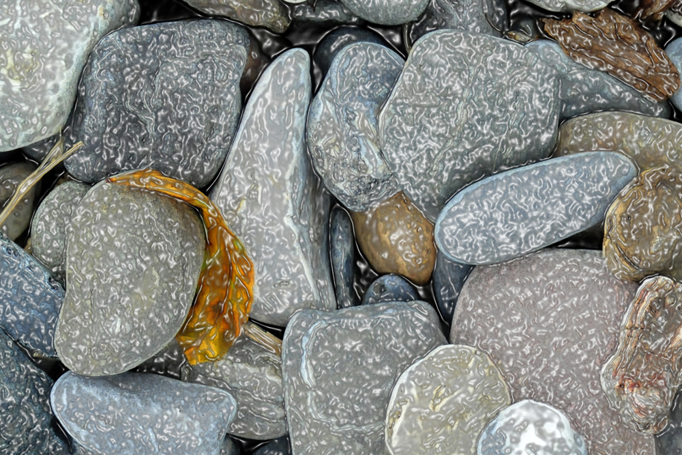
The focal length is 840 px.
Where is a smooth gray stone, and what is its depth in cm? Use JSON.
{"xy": [279, 196], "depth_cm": 31.7}
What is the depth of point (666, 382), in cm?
29.7
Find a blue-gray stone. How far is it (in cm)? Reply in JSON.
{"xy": [530, 206], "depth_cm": 29.7}
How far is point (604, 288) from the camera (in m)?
0.306
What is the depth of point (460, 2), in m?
0.319
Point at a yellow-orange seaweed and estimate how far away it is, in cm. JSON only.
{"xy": [215, 274], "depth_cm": 32.4}
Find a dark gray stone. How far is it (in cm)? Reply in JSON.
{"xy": [466, 115], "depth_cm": 30.4}
